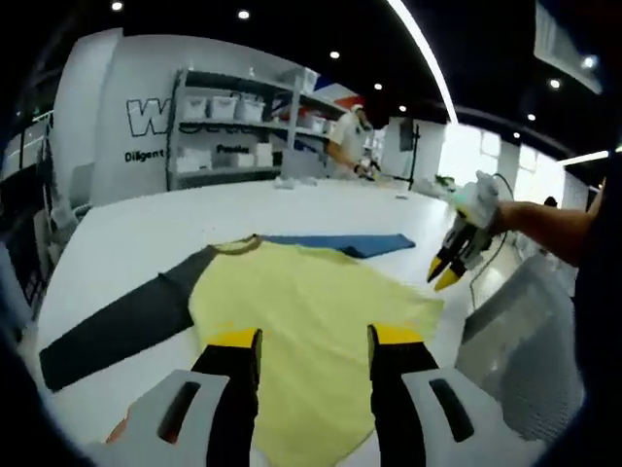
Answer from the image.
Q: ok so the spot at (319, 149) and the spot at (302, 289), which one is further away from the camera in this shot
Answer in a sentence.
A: The spot at (319, 149), it's more distant.
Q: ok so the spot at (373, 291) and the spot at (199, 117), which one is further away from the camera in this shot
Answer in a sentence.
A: The spot at (199, 117), it's more distant.
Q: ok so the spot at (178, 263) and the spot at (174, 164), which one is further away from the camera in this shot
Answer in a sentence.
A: The spot at (174, 164), it's more distant.
